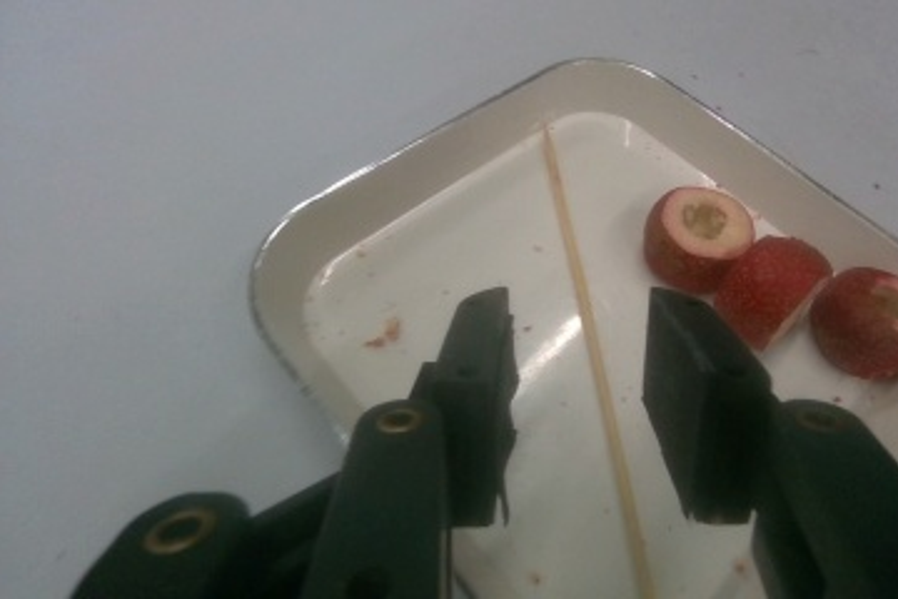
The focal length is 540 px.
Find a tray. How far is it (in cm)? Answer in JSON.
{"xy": [432, 228], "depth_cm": 16.5}
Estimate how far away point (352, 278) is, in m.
0.153
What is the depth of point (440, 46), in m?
0.212
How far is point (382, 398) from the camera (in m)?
0.137
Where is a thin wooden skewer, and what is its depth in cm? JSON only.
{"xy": [642, 570], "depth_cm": 12.2}
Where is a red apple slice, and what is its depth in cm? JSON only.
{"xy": [699, 223], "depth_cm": 15.2}
